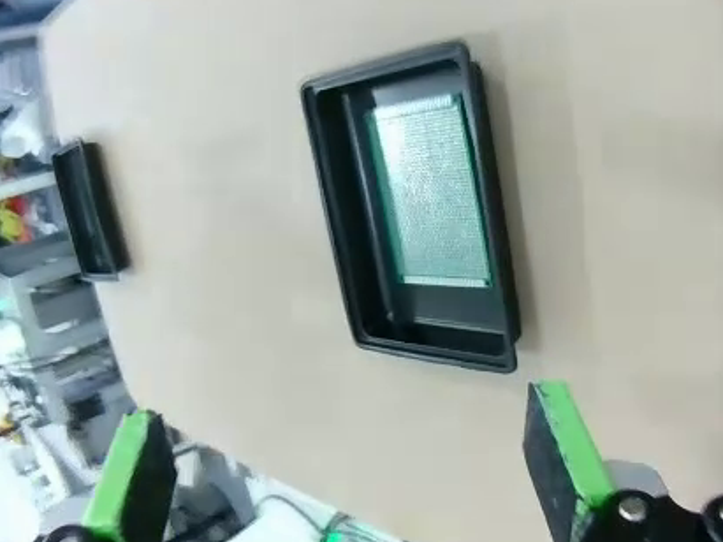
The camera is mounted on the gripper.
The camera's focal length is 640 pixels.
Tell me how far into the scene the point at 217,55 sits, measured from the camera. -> The point at 217,55 sits about 51.7 centimeters away.
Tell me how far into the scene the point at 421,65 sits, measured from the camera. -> The point at 421,65 sits about 34.5 centimeters away.
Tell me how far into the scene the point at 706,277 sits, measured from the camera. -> The point at 706,277 sits about 28.8 centimeters away.
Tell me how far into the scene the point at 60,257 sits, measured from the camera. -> The point at 60,257 sits about 234.2 centimeters away.
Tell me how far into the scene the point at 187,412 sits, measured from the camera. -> The point at 187,412 sits about 80.1 centimeters away.
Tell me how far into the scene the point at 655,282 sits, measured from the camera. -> The point at 655,282 sits about 31.0 centimeters away.
